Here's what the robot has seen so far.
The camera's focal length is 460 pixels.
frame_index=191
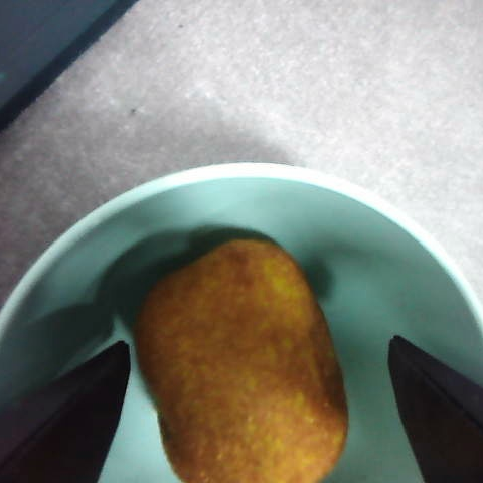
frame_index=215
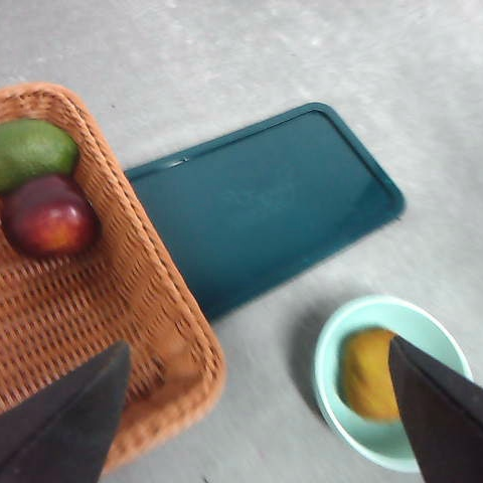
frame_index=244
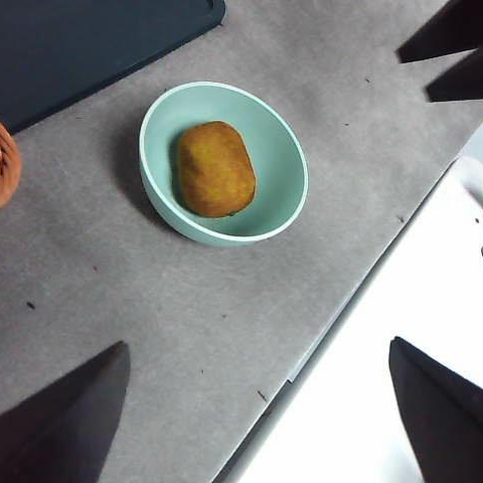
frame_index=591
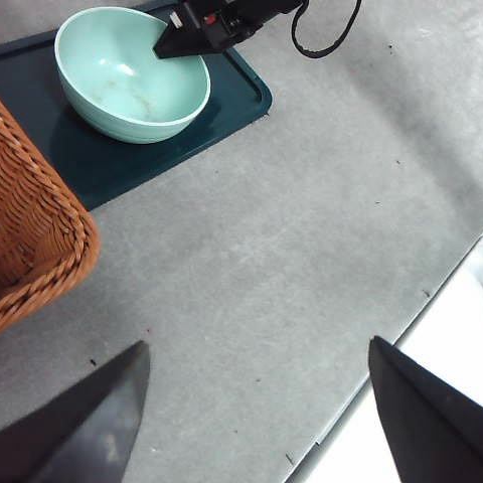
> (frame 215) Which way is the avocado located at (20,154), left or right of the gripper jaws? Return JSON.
{"answer": "left"}
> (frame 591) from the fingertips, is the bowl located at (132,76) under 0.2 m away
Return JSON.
{"answer": false}
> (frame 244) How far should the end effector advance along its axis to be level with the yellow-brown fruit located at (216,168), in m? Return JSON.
{"answer_m": 0.206}
